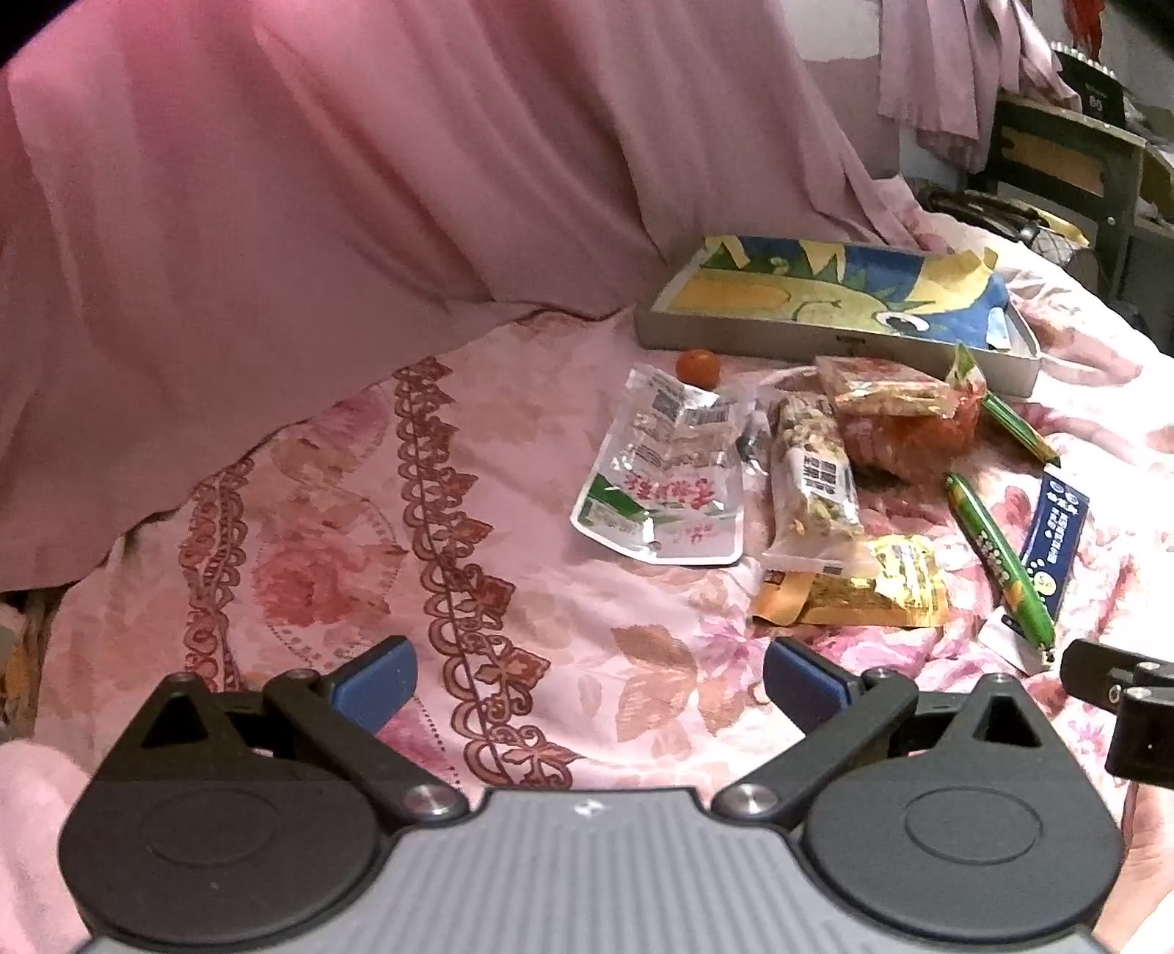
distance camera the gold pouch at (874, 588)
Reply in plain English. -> The range from the camera to the gold pouch at (874, 588) is 25.0 cm.
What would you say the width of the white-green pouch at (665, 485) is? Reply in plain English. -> To fit around the white-green pouch at (665, 485), the fingers should spread 8.9 cm.
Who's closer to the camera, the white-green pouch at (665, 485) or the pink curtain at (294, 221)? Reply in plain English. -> Of the white-green pouch at (665, 485) and the pink curtain, the one in front from the camera's view is the white-green pouch.
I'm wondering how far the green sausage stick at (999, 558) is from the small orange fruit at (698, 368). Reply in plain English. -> A string stretched from the small orange fruit to the green sausage stick would measure 24.9 cm.
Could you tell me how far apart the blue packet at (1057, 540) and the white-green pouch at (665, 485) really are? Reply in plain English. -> The blue packet and the white-green pouch at (665, 485) are 26.5 cm apart.
